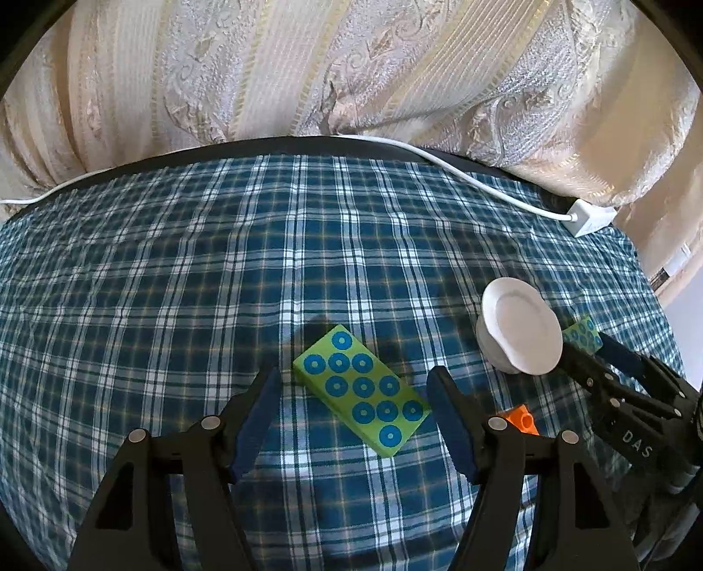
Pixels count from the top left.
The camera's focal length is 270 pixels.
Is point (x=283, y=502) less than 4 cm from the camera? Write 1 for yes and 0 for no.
0
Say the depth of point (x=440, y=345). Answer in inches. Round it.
The depth is 6 in.
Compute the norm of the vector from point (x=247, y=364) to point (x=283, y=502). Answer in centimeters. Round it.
Just about 7 cm.
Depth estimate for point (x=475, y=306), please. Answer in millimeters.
About 166 mm from the camera.
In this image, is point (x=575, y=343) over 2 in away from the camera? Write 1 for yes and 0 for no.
1
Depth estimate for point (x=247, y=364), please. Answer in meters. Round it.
Point (x=247, y=364) sits about 0.12 m away.
